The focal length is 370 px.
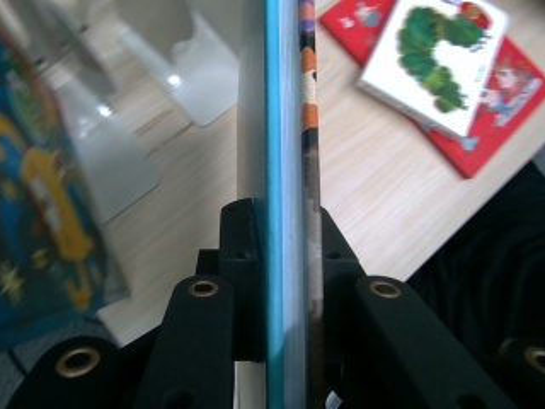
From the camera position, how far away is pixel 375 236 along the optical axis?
1.298 ft

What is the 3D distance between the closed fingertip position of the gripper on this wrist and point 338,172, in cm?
29.6

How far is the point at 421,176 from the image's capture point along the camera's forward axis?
0.422m

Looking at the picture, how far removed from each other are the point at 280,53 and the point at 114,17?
374 millimetres

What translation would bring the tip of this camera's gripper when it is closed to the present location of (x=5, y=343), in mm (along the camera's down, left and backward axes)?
(45, 99, -14)

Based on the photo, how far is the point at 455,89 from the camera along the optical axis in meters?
0.422

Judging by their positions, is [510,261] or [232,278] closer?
[232,278]

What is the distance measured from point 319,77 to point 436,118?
0.433ft

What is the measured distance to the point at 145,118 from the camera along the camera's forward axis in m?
0.360

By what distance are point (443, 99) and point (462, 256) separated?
0.226 meters

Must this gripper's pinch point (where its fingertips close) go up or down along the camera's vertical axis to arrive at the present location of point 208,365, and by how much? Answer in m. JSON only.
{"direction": "down", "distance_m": 0.017}

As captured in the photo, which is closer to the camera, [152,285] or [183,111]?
[152,285]

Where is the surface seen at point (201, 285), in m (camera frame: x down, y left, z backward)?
(0.016, 0.014, -0.074)

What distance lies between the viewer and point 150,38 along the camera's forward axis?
0.356 m

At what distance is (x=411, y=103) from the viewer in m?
0.406

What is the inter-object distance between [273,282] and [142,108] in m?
0.339

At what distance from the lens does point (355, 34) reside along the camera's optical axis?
42.3 centimetres

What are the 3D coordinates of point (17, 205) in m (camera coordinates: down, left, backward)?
(0.000, 0.131, -0.177)

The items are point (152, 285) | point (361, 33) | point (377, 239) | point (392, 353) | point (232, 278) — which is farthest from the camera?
point (361, 33)

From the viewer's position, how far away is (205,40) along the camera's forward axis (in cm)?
38.9

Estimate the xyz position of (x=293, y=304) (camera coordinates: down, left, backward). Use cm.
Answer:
(1.9, -0.4, -7.0)

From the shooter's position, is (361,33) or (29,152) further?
(361,33)

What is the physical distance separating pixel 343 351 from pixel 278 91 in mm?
56

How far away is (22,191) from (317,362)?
19.3 centimetres

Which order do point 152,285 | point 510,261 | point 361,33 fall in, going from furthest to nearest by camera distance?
1. point 510,261
2. point 361,33
3. point 152,285

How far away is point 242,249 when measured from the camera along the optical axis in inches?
3.33

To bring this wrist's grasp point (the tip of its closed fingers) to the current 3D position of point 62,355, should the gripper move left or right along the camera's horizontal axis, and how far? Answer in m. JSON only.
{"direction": "left", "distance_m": 0.033}
